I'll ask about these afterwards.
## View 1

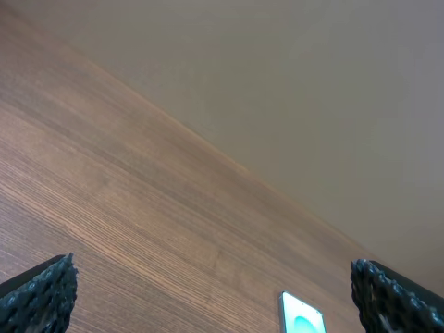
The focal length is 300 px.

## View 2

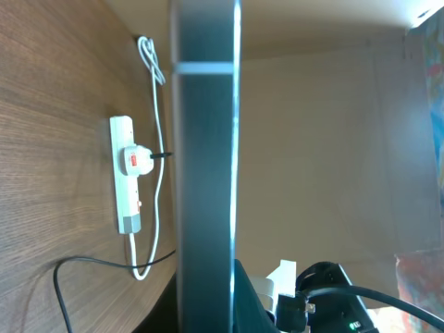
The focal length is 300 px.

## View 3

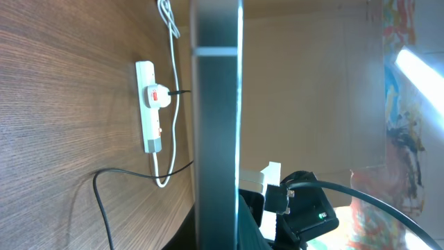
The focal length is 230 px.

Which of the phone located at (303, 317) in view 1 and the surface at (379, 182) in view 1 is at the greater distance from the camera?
the surface at (379, 182) in view 1
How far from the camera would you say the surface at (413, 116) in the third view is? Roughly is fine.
92 in
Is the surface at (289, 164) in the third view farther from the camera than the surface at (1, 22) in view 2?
yes
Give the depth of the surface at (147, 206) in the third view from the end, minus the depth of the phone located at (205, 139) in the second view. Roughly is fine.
12 in
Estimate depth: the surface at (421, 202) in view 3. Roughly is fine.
96 in
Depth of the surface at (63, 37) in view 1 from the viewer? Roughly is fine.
22 in
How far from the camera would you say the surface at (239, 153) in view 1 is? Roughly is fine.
25 in
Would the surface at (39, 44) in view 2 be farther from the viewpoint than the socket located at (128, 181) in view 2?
no
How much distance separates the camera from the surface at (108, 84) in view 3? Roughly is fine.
15 in
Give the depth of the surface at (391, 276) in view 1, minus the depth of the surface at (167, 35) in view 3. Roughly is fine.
-26 in
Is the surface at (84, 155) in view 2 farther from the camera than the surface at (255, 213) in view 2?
no
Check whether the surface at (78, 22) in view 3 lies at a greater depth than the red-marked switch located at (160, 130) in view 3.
no
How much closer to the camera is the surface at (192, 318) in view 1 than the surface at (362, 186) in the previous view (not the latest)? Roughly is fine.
24 in
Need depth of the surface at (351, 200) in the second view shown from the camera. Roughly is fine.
35 in
